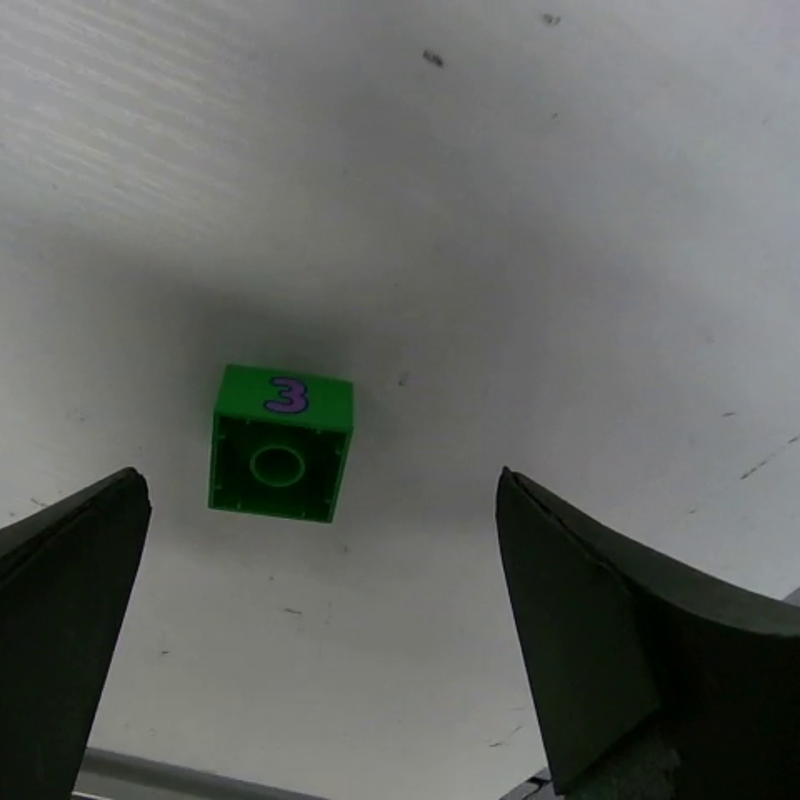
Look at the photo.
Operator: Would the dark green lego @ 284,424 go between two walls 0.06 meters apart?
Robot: Yes.
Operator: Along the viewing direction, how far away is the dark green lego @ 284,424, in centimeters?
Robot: Around 14.7 centimeters.
